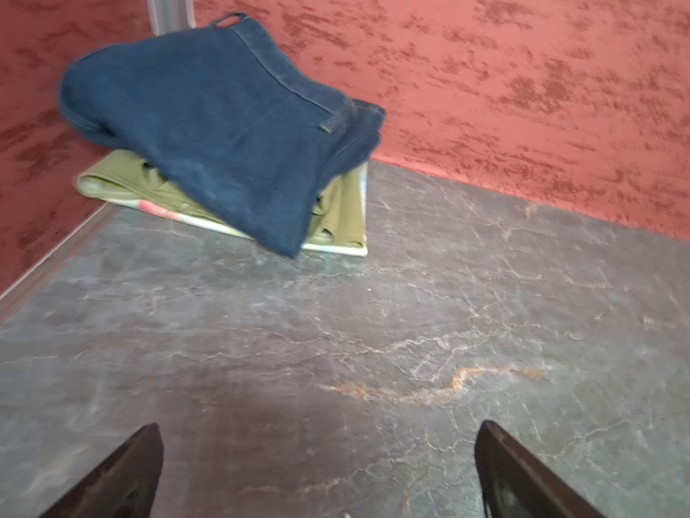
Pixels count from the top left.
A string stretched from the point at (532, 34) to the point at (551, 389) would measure 32.8 cm.
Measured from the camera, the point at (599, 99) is 38.1 cm away.
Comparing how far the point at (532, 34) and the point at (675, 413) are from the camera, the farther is the point at (532, 34).
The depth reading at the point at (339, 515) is 16.4 cm.
